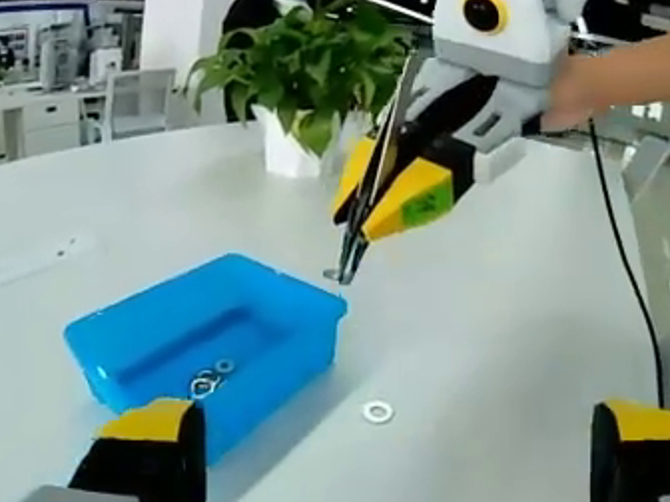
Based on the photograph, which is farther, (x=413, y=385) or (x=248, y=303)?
(x=248, y=303)

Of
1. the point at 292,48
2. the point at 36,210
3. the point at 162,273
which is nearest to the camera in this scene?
the point at 162,273

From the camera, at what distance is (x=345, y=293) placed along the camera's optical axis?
0.406 m

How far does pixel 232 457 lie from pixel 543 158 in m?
1.295

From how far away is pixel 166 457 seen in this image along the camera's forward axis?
0.271 ft

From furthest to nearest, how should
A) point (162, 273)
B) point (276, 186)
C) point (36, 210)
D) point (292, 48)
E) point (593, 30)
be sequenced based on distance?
point (593, 30)
point (276, 186)
point (292, 48)
point (36, 210)
point (162, 273)

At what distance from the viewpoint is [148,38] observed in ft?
10.360

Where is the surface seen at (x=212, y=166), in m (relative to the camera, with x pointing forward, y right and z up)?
(0.806, -0.248, 0.164)

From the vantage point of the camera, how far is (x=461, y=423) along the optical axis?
0.839ft

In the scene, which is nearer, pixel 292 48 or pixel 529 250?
pixel 529 250

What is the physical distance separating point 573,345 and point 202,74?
67.9 centimetres

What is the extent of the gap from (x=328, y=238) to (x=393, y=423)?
30.2 centimetres

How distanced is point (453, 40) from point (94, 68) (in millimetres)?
3620

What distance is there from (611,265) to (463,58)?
427 mm

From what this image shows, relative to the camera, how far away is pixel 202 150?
36.76 inches

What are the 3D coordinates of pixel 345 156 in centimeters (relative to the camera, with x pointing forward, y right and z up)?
(94.2, 2.3, 21.5)

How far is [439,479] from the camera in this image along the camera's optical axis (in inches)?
8.45

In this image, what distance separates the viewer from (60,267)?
1.293ft

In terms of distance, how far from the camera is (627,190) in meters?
0.960

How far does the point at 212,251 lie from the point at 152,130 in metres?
2.330

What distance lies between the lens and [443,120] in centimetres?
23.2

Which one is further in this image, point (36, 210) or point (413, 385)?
point (36, 210)

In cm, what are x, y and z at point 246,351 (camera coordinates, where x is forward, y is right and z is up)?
(31.2, -6.9, -7.7)
